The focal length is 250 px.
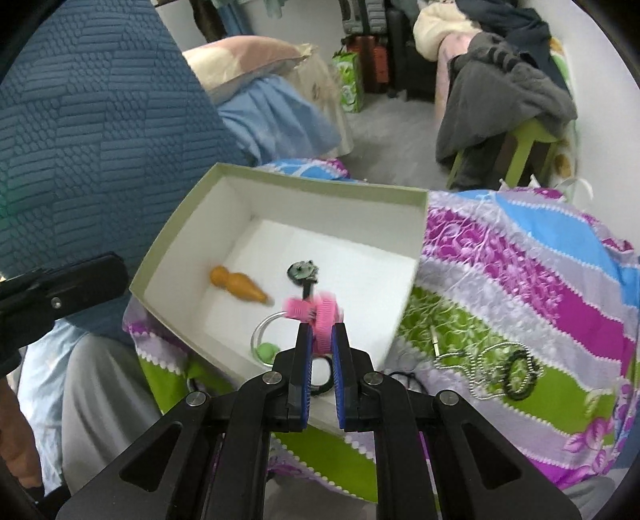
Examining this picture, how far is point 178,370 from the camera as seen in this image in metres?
0.196

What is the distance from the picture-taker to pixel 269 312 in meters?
0.275

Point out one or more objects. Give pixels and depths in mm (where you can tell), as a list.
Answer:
- black bead bracelet [519, 376]
- quilt [519, 280]: 221 mm
- cord [303, 270]
- green bead [266, 349]: 244 mm
- pink ribbed band [320, 316]
- orange gourd pendant [238, 286]: 278 mm

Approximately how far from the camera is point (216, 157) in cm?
31.3

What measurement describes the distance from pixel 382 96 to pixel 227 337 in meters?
1.618

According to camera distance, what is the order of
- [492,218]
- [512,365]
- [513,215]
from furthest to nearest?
[513,215] > [492,218] > [512,365]

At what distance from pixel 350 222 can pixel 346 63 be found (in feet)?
3.933

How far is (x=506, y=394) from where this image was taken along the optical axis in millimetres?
172

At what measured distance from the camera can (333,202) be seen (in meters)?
0.225

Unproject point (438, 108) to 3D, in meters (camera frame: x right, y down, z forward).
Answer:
(0.541, -0.714, 0.843)

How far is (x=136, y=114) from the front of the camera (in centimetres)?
18.5

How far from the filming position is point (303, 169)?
13.38 inches

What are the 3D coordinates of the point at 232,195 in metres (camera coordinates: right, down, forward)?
(-0.113, -0.094, 0.300)

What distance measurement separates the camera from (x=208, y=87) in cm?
27.5

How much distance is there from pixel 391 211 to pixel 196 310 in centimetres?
25.9

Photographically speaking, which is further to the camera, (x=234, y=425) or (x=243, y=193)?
(x=243, y=193)

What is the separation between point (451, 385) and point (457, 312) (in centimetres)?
7.3

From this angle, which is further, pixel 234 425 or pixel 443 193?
pixel 443 193
